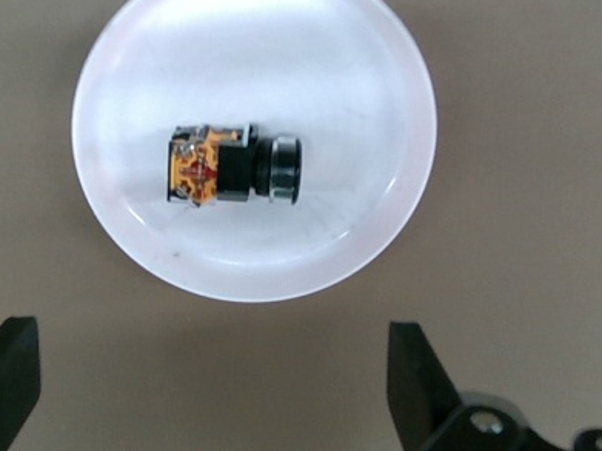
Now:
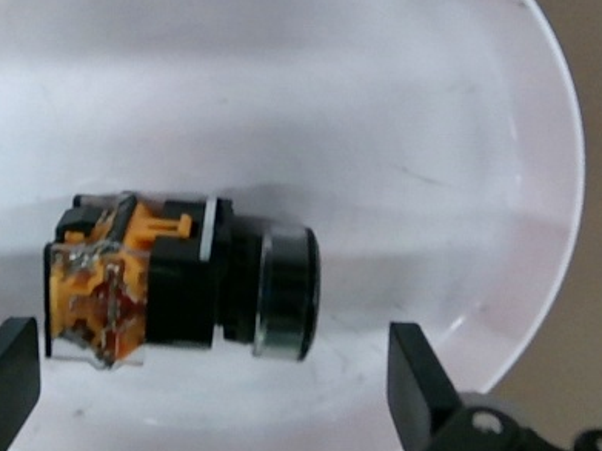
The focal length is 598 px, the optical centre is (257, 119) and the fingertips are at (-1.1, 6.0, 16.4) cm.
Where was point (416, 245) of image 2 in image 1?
[357, 152]
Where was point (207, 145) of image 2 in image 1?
[244, 98]
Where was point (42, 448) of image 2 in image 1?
[158, 267]
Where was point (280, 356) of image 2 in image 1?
[283, 202]
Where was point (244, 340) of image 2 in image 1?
[264, 194]
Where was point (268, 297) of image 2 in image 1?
[276, 171]
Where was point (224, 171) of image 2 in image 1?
[253, 113]
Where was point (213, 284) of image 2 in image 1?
[248, 158]
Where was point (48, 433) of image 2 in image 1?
[161, 261]
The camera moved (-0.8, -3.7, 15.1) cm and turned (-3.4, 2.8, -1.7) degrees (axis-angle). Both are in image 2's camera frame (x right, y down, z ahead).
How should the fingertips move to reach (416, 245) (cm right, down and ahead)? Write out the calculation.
In image 1: (357, 152)
Lens distortion: small
Without the rotation = (357, 152) rotated by (3.4, -2.8, 1.7) degrees = (327, 119)
Disparity in y = 119 - 245 = -126 px
Pixels from centre = 119 - 119 = 0 px
Depth = (focal length * move down - pixels from centre * move ahead) / disparity = (598 * (-3.7) - 0 * 15.1) / (-126) = (-2212.6 - 0) / (-126) = -2212.6 / (-126) = 17.6 cm
Right of the camera = (x - centre x) * depth / focal length = (416 - 257) * 17.6 / 598 = 4.7 cm
Down from the camera = (y - centre y) * depth / focal length = (245 - 119) * 17.6 / 598 = 3.7 cm
From the fingertips = (right, down, depth) - fingertips = (4.7, 3.7, 17.6) - (-1.1, 6.0, 16.4) = (5.8, -2.3, 1.2) cm
Between the fingers? no
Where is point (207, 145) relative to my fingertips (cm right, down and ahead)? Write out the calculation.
In image 1: (244, 98)
Lens distortion: small
Without the rotation = (244, 98) rotated by (3.4, -2.8, 1.7) degrees = (216, 61)
Disparity in y = 61 - 145 = -84 px
Pixels from centre = 61 - 119 = -58 px
Depth = (focal length * move down - pixels from centre * move ahead) / disparity = (598 * (-3.7) - (-58) * 15.1) / (-84) = (-2212.6 - (-875.8)) / (-84) = -1336.8 / (-84) = 15.9 cm
Right of the camera = (x - centre x) * depth / focal length = (207 - 257) * 15.9 / 598 = -1.3 cm
Down from the camera = (y - centre y) * depth / focal length = (145 - 119) * 15.9 / 598 = 0.7 cm
From the fingertips = (right, down, depth) - fingertips = (-1.3, 0.7, 15.9) - (-1.1, 6.0, 16.4) = (-0.2, -5.3, -0.5) cm
Between the fingers? no
